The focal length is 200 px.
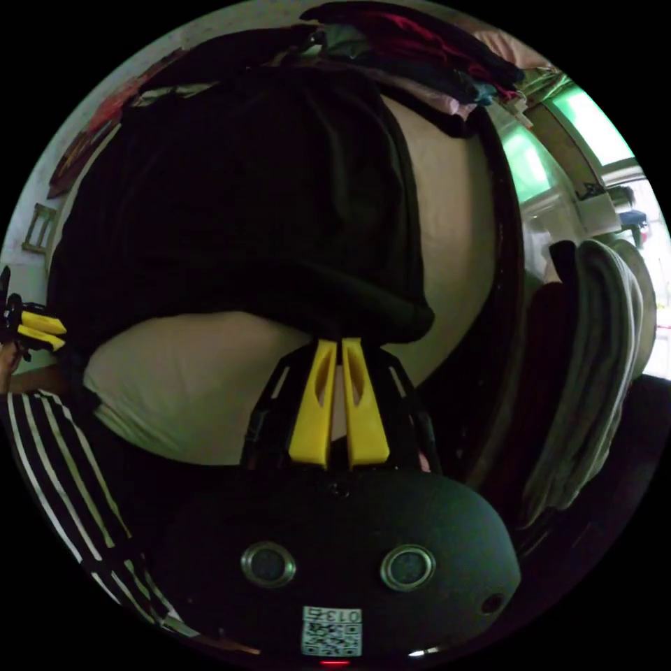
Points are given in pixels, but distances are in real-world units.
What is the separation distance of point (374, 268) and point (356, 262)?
0.013m

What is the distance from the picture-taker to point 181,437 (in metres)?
0.122

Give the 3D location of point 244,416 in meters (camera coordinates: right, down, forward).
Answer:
(-0.070, 0.055, 0.130)

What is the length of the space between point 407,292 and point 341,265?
48 millimetres

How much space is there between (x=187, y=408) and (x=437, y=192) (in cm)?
26.1

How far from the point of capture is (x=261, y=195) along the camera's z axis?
10.6 cm

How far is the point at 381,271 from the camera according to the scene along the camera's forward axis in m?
0.124

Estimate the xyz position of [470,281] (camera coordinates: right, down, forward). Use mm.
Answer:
(106, -49, 133)

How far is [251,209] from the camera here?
0.108 metres

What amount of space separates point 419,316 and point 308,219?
0.322ft

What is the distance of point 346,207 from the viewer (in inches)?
4.55

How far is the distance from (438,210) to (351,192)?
2.73 inches

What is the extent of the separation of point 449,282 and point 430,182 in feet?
0.278

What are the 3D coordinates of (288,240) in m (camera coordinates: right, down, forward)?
(-0.032, -0.066, 0.115)

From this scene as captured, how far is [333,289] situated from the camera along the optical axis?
0.116 meters

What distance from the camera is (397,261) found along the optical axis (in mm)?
125

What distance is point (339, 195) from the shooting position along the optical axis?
0.112 m

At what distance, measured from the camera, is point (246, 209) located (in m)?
0.107
